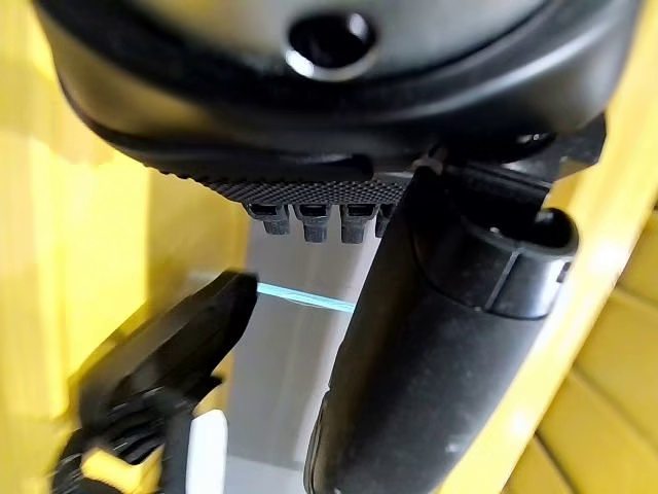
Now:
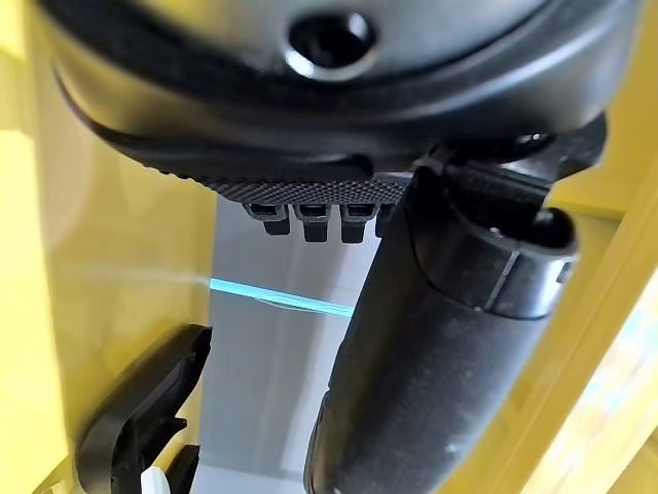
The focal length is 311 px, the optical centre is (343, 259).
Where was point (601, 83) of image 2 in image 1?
on the gripper
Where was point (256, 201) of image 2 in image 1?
on the gripper
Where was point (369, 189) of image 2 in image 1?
on the gripper
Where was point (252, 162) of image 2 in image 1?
on the gripper
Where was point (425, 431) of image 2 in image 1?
on the gripper
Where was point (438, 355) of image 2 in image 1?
on the gripper
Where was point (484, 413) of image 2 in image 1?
on the gripper
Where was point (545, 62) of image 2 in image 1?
on the gripper
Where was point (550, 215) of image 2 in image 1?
on the gripper
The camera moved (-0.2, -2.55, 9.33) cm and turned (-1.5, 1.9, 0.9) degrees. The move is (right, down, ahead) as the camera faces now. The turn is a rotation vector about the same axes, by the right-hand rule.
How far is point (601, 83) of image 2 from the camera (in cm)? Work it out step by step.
Same point in image 1: it moves with the camera, so can't triangulate
Estimated depth ≈ 4.6 cm
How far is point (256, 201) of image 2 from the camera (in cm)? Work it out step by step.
Same point in image 1: it moves with the camera, so can't triangulate
Estimated depth ≈ 10.2 cm
